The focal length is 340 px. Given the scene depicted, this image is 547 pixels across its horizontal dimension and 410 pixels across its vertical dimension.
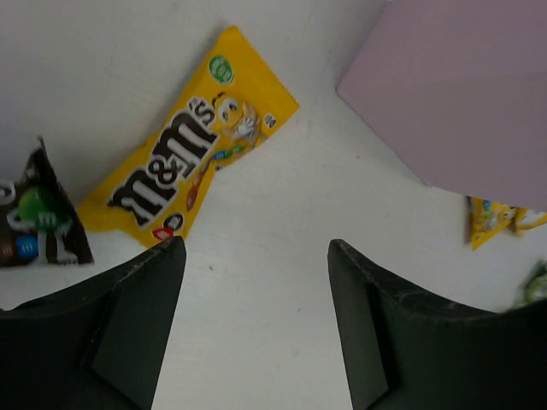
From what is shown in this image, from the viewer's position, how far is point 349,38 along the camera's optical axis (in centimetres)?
24.4

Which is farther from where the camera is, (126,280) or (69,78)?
(69,78)

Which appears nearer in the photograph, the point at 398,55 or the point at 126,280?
the point at 126,280

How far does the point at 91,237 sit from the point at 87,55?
101 mm

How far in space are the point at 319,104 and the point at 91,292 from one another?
0.674 feet

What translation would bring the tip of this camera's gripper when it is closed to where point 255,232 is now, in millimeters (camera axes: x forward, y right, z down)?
(99, -3, 1)

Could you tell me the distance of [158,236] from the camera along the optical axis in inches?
7.60

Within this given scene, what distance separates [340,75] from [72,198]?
0.198 meters

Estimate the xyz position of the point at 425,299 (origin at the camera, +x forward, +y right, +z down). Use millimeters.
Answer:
(80, 38, 22)

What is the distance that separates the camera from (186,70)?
0.649 feet

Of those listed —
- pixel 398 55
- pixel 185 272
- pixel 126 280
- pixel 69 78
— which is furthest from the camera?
pixel 185 272

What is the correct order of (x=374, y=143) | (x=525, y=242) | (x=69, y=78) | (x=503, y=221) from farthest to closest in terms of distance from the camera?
(x=525, y=242), (x=503, y=221), (x=374, y=143), (x=69, y=78)

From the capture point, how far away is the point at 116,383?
85 mm

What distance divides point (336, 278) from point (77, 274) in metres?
0.155

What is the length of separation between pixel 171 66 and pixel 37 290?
0.150 meters

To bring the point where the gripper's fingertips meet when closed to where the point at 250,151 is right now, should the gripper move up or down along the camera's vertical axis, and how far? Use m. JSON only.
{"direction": "up", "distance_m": 0.055}

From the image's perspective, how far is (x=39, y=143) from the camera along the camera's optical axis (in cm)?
17.3

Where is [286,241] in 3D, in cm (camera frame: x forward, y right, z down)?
(26.3, 1.5, 2.6)

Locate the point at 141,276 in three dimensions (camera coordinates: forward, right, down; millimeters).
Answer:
(101, -38, 21)

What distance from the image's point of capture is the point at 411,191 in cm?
31.6

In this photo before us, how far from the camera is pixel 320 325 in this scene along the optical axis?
1.000 feet

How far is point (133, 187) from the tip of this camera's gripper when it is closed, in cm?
7.5

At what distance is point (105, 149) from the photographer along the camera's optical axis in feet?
0.618

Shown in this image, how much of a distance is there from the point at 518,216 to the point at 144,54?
432mm

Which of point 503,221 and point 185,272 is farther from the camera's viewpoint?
point 503,221

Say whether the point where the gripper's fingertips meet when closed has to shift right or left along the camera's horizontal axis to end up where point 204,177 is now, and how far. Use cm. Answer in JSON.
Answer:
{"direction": "left", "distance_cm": 3.2}

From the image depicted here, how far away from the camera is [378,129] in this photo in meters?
0.264
